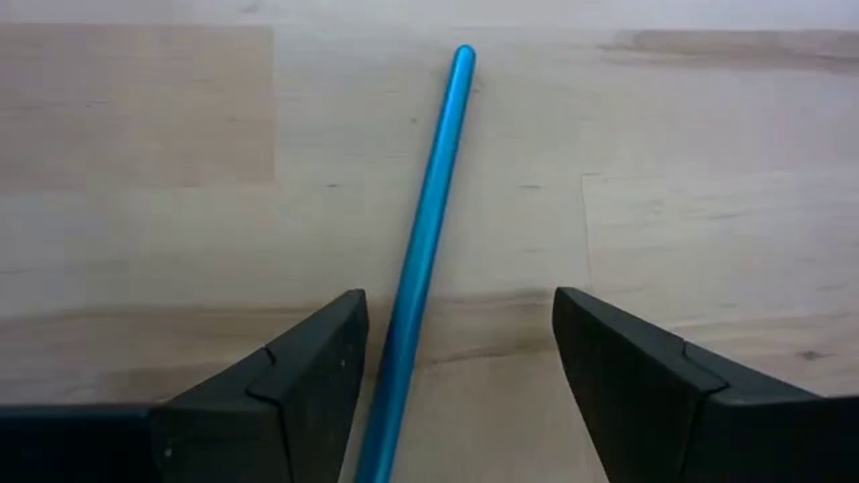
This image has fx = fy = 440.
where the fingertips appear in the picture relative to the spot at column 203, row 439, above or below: Above
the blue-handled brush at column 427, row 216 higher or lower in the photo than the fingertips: Higher
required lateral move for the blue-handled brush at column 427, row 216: Left
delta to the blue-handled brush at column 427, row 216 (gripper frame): 1.1 cm to the left, 2.2 cm up, 1.4 cm forward
